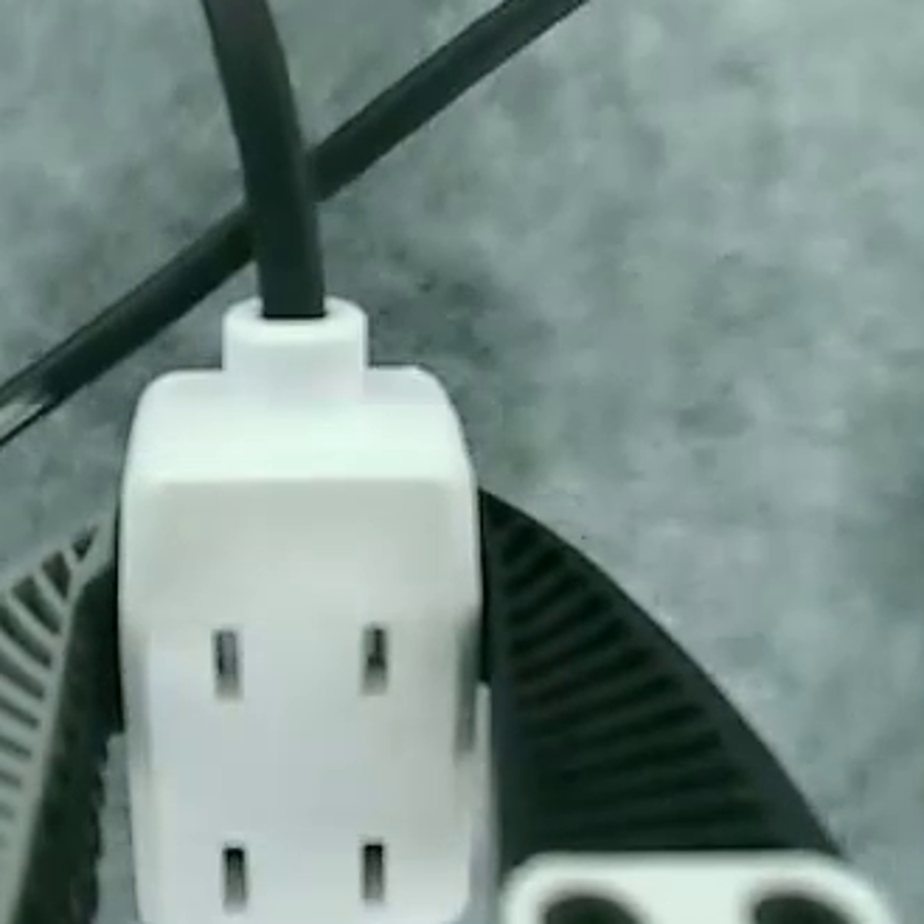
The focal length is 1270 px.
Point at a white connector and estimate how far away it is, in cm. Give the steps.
Pixel: (296, 523)
Opposite edges: (120, 627), (480, 615)
Size in pixels = √((480 − 120)² + (627 − 615)²) = 360 px
True size ≈ 2.7 cm
Depth = focal length × true size ÷ size in pixels = 1270 × 2.7 ÷ 360 = 9.5 cm
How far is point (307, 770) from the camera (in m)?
0.099
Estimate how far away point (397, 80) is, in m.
0.116
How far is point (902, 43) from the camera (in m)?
0.122
